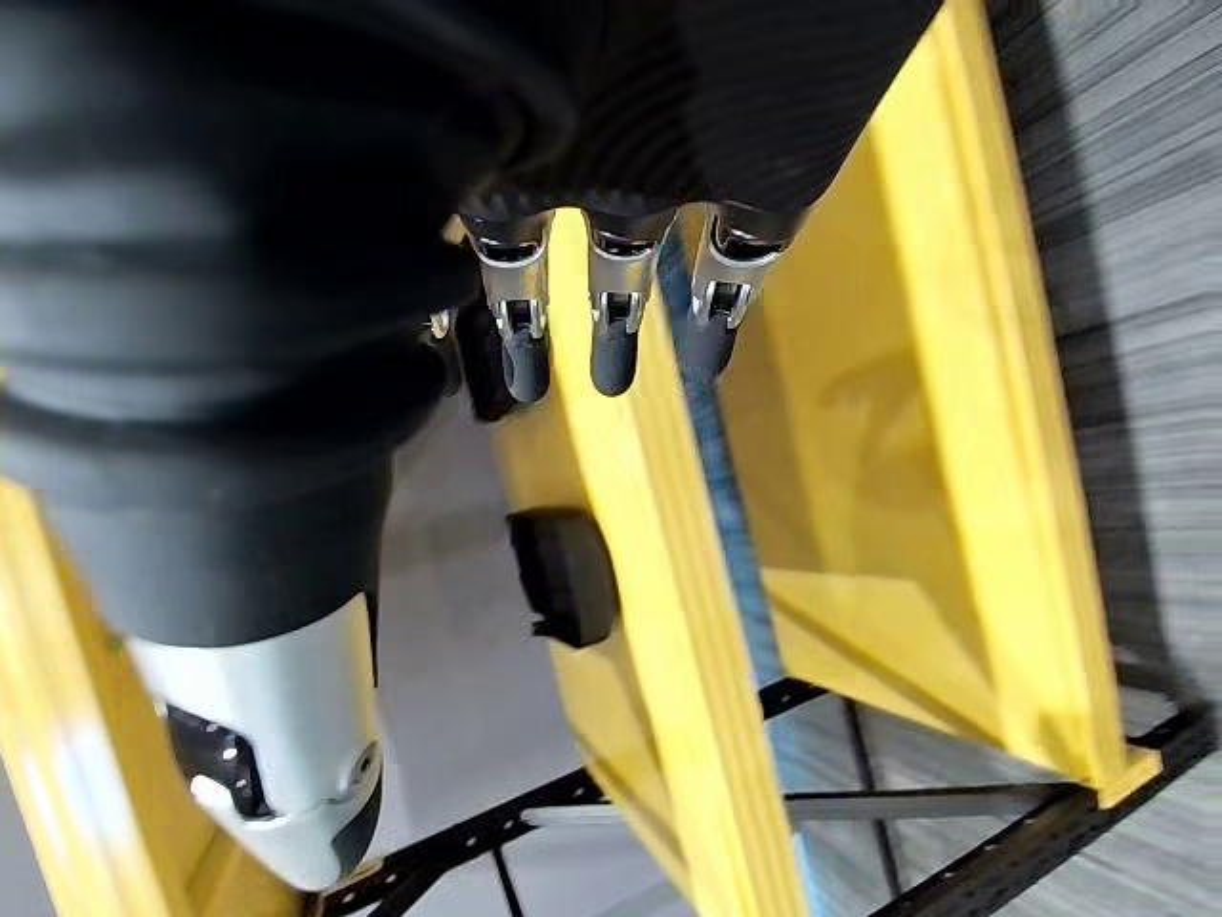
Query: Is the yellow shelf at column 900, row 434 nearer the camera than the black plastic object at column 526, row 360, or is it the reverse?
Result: The black plastic object
